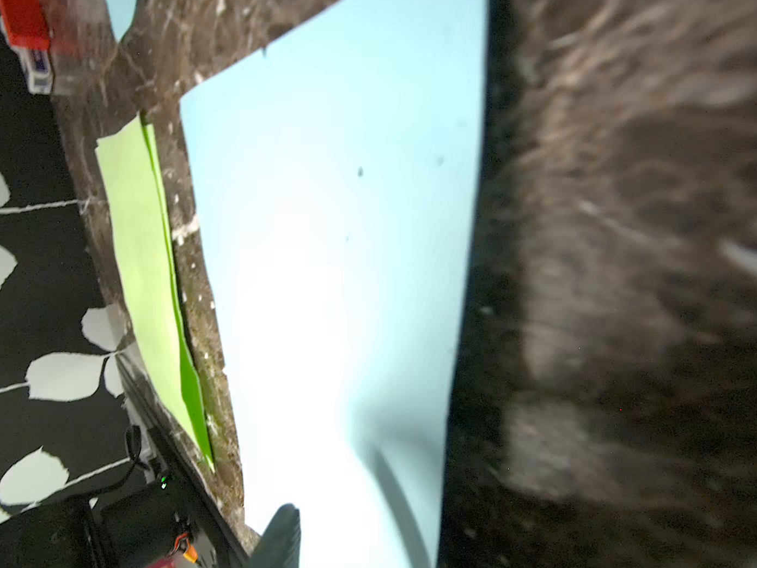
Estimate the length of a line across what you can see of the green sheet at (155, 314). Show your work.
Actual size ≈ 20.6 cm
Edges: (122, 128), (174, 416)
Size in pixels = sqrt((174 - 122)^2 + (416 - 128)^2) = 293 px
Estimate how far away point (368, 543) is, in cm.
12.0
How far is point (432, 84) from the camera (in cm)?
6.6
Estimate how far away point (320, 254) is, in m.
0.103
